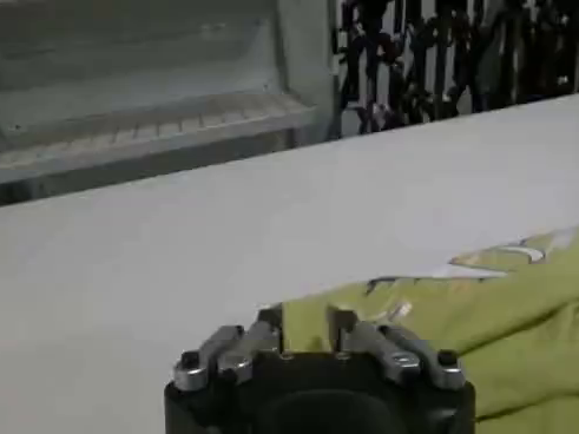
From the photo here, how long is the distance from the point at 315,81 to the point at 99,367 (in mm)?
912

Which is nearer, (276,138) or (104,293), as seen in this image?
(104,293)

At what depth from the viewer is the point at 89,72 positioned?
1.169 meters

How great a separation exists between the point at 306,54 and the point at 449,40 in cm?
53.0

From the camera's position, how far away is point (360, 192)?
0.455 metres

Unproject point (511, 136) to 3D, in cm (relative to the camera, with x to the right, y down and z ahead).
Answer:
(32.2, -11.7, 56.9)

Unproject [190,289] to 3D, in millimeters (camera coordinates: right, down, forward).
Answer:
(-84, 61, 327)

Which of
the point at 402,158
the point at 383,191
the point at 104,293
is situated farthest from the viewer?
the point at 402,158

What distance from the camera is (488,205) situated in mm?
400

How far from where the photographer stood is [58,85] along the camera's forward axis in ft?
3.802

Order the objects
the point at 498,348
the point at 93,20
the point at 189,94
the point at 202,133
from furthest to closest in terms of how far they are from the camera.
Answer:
the point at 189,94 → the point at 93,20 → the point at 202,133 → the point at 498,348

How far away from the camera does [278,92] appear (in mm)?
1269

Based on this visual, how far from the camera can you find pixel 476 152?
20.76 inches

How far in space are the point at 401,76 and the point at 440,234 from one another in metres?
0.848

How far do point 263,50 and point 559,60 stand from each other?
979 millimetres

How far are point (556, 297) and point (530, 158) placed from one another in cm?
28.4

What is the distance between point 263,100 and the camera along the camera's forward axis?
1190mm

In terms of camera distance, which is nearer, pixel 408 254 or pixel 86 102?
pixel 408 254

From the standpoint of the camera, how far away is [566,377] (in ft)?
0.718

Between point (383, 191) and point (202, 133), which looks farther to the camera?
point (202, 133)

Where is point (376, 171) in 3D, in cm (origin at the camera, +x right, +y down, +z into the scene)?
(11.2, -5.8, 50.5)

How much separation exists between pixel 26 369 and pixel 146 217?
21.6 cm

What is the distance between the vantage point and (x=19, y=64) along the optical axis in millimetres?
1110
